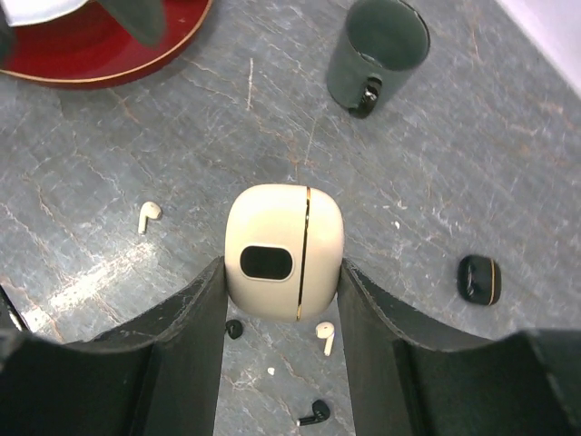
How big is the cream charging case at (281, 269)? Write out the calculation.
Physical size ~ 5.2 cm
Endpoints: (278, 320), (288, 185)
Size in the image = sqrt((288 - 278)**2 + (320 - 185)**2) = 135 px
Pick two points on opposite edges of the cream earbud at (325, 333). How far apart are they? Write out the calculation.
Physical size ~ 3.3 cm
Endpoints: (325, 322), (325, 355)
Size in the image = 355 - 322 = 33 px
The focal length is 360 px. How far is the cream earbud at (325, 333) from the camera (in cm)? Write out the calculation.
Depth = focal length * physical size / size in the image = 360 * 3.3 / 33 = 36.0 cm
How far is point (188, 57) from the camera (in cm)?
40.1
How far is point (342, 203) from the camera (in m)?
0.390
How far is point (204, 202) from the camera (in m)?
0.364
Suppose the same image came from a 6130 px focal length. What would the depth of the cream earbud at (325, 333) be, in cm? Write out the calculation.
Depth = focal length * physical size / size in the image = 6130 * 3.3 / 33 = 613.0 cm
